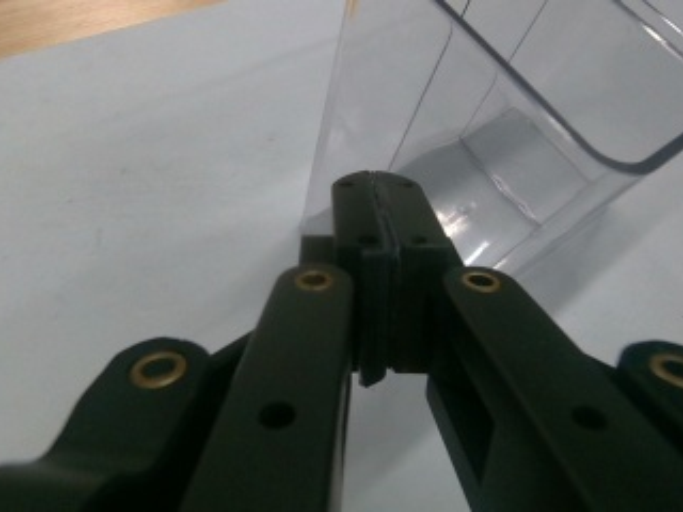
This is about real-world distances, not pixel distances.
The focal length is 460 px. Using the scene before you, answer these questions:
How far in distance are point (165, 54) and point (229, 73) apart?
27mm

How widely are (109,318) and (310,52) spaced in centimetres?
14.2

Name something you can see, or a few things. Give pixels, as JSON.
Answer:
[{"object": "clear box", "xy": [538, 118]}]

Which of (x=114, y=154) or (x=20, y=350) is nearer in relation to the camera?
(x=20, y=350)

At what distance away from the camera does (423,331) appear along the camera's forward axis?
0.296 ft

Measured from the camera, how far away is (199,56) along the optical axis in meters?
0.193

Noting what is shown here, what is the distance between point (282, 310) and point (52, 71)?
0.164 m

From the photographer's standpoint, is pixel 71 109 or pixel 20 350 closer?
pixel 20 350

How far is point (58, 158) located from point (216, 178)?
54 mm

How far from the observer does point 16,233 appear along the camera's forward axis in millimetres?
144

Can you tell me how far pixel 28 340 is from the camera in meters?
0.131

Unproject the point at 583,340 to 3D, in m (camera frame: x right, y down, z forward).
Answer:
(0.087, 0.030, 0.166)

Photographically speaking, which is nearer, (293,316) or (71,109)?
(293,316)

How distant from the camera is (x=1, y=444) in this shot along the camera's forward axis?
118mm

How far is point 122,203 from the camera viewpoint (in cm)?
15.6

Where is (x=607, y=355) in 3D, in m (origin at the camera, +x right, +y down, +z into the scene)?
(0.094, 0.035, 0.164)

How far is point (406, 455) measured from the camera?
137mm

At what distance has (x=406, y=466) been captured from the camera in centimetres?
13.5
